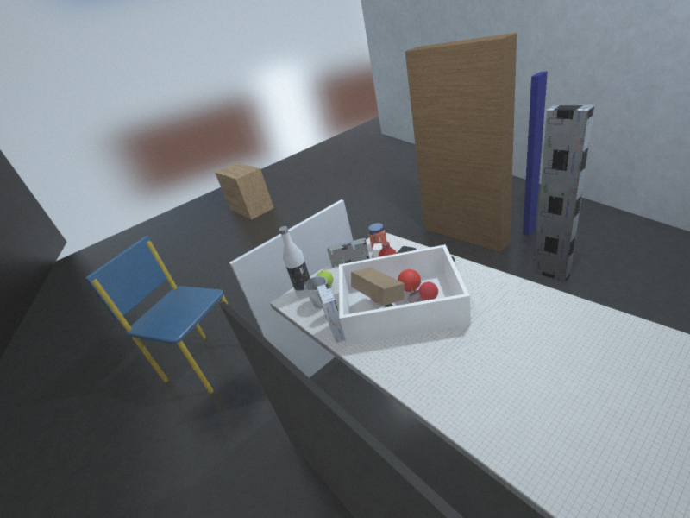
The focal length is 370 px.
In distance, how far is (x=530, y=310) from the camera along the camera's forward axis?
3.817 ft

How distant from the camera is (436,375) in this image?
1038 mm

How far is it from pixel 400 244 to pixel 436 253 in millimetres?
302

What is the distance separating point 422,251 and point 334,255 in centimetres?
39.8

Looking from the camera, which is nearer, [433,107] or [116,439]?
[116,439]

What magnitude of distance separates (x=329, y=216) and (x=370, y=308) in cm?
70.6

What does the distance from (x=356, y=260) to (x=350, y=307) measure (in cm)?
30.0

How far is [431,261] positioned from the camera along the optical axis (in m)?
1.378

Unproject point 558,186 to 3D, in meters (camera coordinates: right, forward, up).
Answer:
(1.201, 2.072, 0.410)

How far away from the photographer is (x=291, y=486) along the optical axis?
5.425 feet

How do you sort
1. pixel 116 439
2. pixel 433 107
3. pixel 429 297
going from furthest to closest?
pixel 433 107 → pixel 116 439 → pixel 429 297

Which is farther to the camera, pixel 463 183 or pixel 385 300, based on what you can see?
pixel 463 183

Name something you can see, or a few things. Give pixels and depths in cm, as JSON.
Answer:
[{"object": "box", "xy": [331, 312], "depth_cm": 115.5}, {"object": "cup", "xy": [312, 286], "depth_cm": 141.3}, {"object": "jar", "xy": [377, 234], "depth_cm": 160.5}, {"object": "bottle", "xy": [294, 264], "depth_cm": 138.0}]

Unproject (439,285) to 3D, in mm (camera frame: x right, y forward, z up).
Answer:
(347, 1353, -97)

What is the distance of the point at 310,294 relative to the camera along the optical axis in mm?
1350

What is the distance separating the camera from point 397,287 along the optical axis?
117.4cm

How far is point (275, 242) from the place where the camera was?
5.645 feet

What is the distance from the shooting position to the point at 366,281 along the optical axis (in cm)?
121.8
